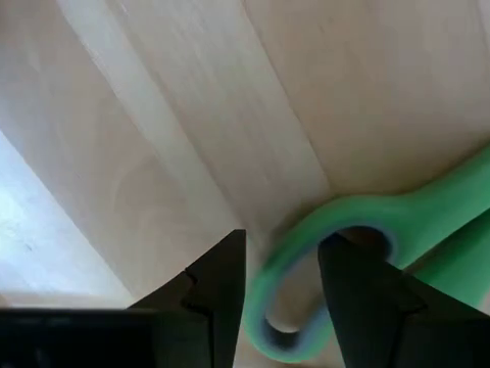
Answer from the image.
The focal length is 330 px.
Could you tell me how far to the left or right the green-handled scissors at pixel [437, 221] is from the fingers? To be in line with the green-handled scissors at pixel [437, 221], the fingertips should slide 38 mm to the right.
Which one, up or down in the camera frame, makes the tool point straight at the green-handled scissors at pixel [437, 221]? To point straight at the green-handled scissors at pixel [437, 221], the robot's hand shifts in its camera picture up.
